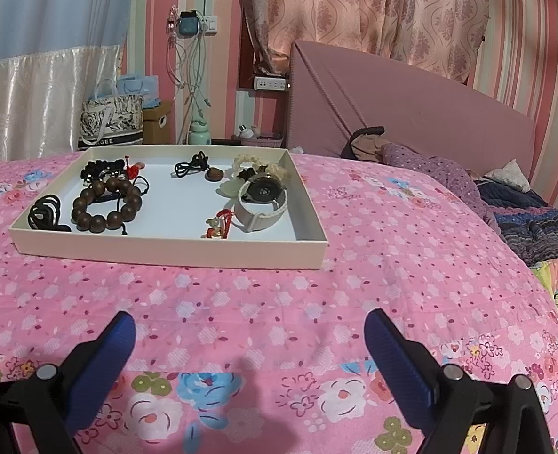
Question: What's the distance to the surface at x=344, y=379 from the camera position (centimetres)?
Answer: approx. 18.2 cm

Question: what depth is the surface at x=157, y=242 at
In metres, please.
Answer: approx. 0.236 m

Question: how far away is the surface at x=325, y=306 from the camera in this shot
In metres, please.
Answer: approx. 0.239 m

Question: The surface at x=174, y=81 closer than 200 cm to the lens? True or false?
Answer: true

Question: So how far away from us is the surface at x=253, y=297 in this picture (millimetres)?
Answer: approx. 239 mm

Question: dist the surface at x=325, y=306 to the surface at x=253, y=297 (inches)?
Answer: approx. 2.4 in

